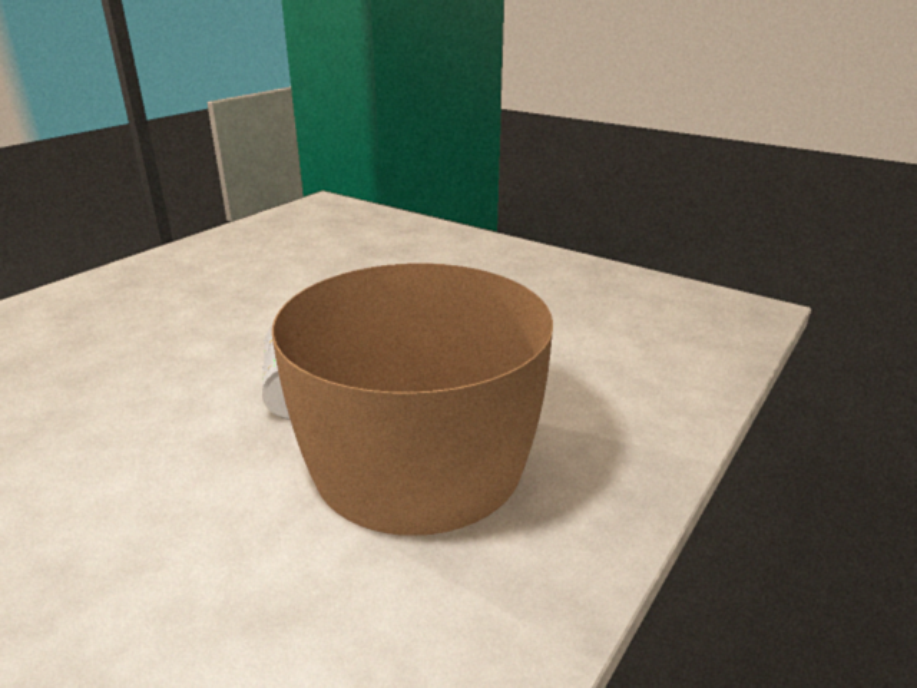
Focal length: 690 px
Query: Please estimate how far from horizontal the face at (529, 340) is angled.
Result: ~86 degrees
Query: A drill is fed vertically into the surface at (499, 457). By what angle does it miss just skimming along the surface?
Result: ~7 degrees
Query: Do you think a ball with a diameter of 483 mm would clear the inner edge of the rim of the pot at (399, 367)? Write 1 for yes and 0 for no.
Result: 0
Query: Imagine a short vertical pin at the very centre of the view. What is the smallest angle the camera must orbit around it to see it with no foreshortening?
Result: ~29 degrees
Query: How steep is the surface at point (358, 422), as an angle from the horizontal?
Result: ~88 degrees
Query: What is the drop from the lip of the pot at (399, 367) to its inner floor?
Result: ~157 mm
